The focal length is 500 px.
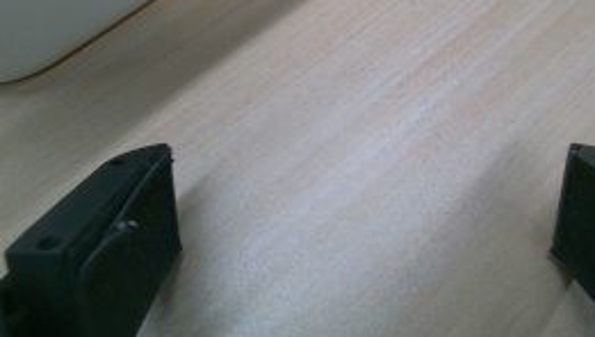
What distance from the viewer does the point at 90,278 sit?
63 mm

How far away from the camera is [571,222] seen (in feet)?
0.274

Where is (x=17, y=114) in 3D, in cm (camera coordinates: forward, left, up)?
(11.7, 6.5, 1.3)

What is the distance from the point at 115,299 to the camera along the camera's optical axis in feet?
0.227

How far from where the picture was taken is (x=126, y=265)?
0.072 m

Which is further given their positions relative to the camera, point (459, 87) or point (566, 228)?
point (459, 87)

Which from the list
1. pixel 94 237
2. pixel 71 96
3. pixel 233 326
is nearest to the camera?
pixel 94 237

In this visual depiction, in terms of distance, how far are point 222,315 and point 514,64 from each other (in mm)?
90

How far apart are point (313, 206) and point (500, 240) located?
4.0cm

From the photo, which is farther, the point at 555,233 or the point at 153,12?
the point at 153,12

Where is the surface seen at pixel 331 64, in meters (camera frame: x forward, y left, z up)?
(0.121, -0.009, 0.026)

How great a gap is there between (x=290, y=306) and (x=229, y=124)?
1.70 inches

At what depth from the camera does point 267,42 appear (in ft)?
0.405

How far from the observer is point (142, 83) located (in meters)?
0.120

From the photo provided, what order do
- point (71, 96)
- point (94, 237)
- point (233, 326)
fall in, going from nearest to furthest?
point (94, 237), point (233, 326), point (71, 96)

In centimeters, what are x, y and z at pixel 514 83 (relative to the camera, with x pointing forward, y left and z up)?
(11.7, -5.3, 2.1)

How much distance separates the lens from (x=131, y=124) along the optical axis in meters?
0.115

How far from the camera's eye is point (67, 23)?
0.362 ft

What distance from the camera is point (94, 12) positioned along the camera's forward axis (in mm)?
114

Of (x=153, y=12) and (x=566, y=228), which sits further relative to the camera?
(x=153, y=12)

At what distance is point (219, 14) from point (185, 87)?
0.076 ft

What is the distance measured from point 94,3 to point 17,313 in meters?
0.075

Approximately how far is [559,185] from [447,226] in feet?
0.091
